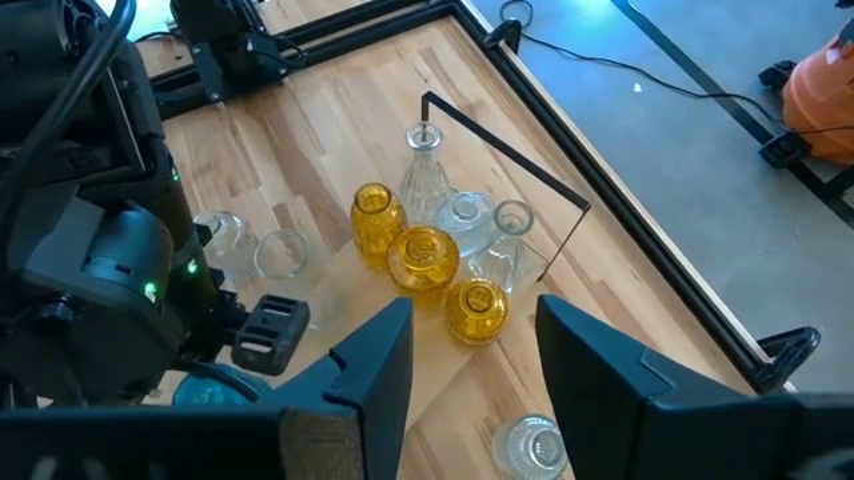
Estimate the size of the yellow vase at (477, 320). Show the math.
Real size ≈ 6.3 cm
Edges: (477, 279), (477, 344)
Apparent size = 344 - 279 = 65 px
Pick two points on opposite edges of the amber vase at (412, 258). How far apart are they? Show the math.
Real size ≈ 6.6 cm
Edges: (391, 247), (451, 280)
Apparent size = sqrt((451 - 391)^2 + (280 - 247)^2) = 68 px
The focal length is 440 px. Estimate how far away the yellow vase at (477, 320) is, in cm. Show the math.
Distance = focal length * real size / apparent size = 440 * 6.3 / 65 = 42.6 cm
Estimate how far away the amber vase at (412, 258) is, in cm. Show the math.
Distance = focal length * real size / apparent size = 440 * 6.6 / 68 = 42.7 cm
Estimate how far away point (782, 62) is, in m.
1.772
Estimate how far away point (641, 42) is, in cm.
196.3
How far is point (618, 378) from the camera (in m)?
0.066
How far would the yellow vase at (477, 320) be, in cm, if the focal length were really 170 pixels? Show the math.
Distance = focal length * real size / apparent size = 170 * 6.3 / 65 = 16.5 cm
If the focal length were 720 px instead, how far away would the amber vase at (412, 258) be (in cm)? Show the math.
Distance = focal length * real size / apparent size = 720 * 6.6 / 68 = 69.9 cm
